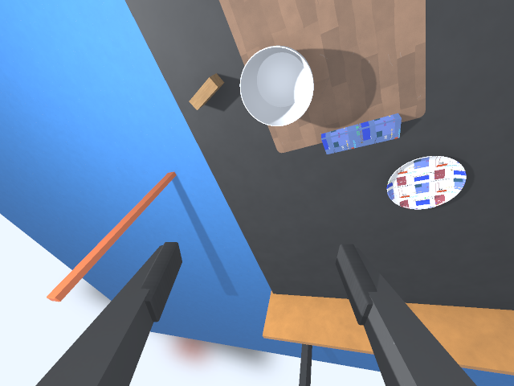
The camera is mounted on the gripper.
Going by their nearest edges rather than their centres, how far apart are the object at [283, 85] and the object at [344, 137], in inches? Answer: 3.0 inches.
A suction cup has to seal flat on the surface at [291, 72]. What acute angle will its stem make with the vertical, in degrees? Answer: 0°.
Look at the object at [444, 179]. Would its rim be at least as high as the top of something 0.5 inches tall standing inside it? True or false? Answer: False.
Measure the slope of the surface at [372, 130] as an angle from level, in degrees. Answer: 25°.
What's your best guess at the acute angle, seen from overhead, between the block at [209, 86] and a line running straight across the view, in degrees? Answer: 43°.
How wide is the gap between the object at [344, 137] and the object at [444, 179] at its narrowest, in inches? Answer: 2.2 inches.
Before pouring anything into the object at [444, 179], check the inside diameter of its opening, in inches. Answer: 5.4 inches.
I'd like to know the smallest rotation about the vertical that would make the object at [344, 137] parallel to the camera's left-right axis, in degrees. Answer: 23°.
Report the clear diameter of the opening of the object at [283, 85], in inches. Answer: 4.8 inches.
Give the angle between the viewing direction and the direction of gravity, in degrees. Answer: 41°.
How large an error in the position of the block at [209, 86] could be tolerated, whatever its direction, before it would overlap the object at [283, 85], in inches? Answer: 2.3 inches.
